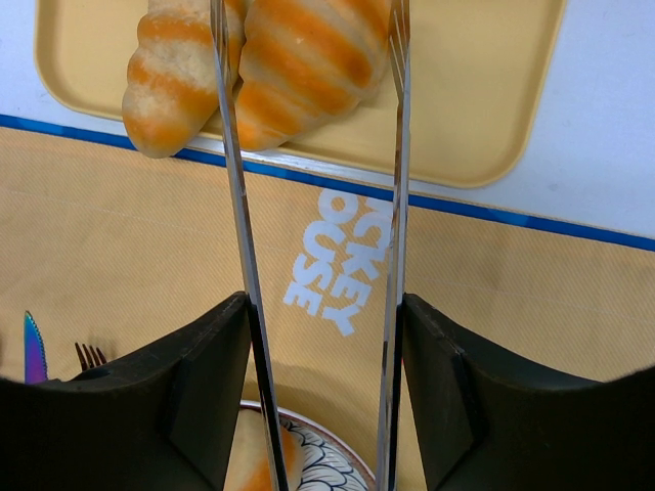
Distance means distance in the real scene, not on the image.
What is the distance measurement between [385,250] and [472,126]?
0.092m

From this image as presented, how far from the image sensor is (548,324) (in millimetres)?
258

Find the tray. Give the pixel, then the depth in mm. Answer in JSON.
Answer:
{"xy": [491, 102], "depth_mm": 238}

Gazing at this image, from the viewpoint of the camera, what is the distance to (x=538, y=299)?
256 millimetres

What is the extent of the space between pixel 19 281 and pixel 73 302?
41mm

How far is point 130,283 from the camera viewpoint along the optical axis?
0.907 feet

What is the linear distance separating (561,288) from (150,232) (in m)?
0.269

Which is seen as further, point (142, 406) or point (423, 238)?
point (423, 238)

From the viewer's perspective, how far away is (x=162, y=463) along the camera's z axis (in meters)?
0.072

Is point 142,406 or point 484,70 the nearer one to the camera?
point 142,406

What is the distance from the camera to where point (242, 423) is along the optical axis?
0.236 meters

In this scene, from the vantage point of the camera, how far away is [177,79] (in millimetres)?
213

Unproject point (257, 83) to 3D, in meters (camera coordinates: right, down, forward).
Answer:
(-0.035, -0.084, 0.211)

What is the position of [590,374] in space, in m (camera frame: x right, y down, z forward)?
(0.174, 0.086, 0.261)

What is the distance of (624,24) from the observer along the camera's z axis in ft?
0.748

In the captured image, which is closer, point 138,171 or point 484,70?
point 484,70

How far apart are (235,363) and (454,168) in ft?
0.599

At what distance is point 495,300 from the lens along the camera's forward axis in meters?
0.258
